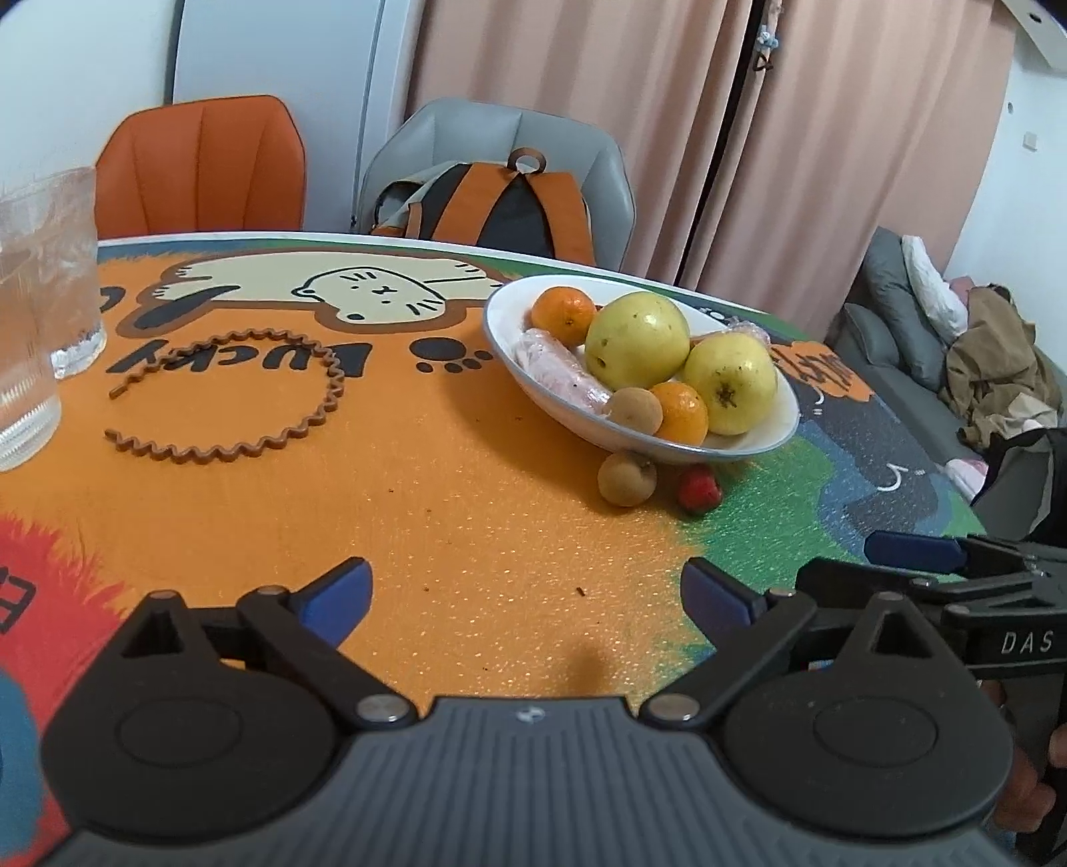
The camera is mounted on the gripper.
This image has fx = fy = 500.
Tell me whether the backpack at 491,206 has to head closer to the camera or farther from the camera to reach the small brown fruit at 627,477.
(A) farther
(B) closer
B
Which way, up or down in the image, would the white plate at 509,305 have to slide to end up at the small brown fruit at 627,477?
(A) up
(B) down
B
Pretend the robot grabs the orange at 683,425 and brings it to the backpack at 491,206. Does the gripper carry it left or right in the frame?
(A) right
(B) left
B
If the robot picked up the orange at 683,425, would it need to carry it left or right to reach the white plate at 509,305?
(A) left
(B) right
A
